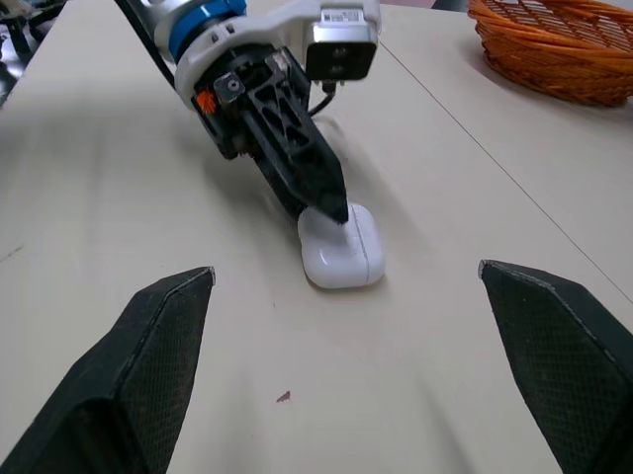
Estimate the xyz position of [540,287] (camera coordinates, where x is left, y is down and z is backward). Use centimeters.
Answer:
(-4.5, 1.0, -7.8)

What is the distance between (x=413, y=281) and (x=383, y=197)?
3.09 inches

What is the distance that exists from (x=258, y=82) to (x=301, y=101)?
1.04 inches

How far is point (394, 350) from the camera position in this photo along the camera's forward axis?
192 mm

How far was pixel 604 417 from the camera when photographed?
61 mm

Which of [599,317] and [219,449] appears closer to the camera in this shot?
[599,317]

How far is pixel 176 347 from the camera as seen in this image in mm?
78

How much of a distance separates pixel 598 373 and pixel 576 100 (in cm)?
53.7

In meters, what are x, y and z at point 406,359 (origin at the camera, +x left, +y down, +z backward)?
(-0.043, 0.061, -0.189)

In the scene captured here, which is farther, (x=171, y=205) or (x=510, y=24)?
(x=510, y=24)

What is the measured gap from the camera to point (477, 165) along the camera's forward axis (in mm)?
337

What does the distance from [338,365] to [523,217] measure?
0.199 metres

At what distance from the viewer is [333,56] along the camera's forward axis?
226 mm

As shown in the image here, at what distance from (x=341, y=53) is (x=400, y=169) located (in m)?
0.114

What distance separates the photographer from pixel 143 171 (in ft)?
0.831

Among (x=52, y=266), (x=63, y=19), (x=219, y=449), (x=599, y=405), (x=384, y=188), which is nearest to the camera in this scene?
(x=599, y=405)

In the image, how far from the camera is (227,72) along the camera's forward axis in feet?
0.647

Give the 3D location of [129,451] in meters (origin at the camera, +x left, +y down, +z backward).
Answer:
(0.031, 0.035, -0.062)

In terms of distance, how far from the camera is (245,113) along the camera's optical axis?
201 mm

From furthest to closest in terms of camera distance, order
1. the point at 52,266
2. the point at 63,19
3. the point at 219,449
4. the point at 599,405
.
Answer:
the point at 63,19, the point at 52,266, the point at 219,449, the point at 599,405

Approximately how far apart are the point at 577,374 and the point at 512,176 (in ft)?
0.996

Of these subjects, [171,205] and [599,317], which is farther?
[171,205]

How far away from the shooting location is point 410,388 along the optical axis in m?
0.179
